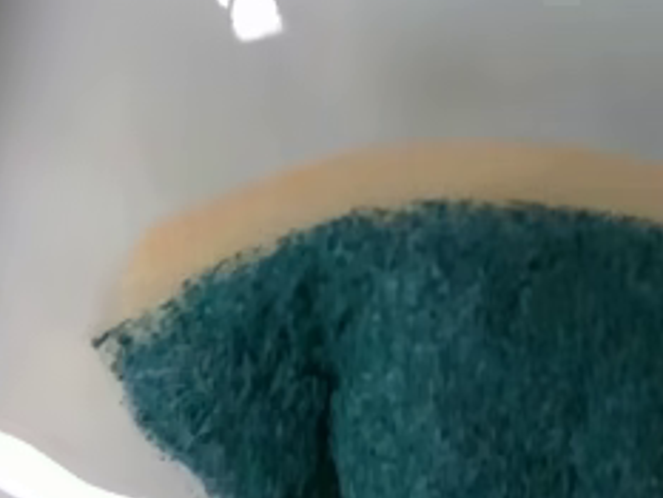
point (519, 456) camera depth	7 cm
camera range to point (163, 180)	13 cm
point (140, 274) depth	13 cm
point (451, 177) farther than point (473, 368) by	4 cm
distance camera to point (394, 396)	8 cm
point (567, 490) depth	7 cm
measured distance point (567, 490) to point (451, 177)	5 cm
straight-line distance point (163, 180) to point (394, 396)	6 cm
